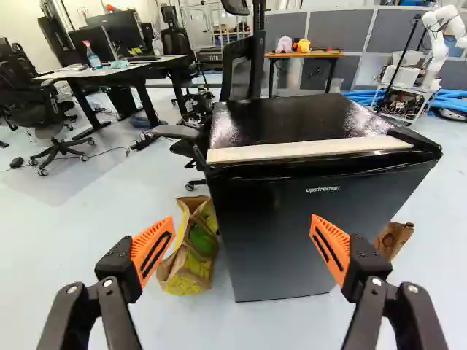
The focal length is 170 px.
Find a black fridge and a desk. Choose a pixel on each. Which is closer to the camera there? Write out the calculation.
Black fridge: at (292, 219), depth ≈ 41.8 cm
Desk: at (109, 71), depth ≈ 136.1 cm
Depths: 41.8 < 136.1
Answer: black fridge
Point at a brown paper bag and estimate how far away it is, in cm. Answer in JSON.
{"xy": [395, 237], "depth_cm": 78.9}
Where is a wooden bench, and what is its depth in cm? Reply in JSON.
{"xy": [305, 55], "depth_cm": 232.0}
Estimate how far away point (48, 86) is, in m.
1.322
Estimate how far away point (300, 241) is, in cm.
49.2
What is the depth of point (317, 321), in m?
0.766
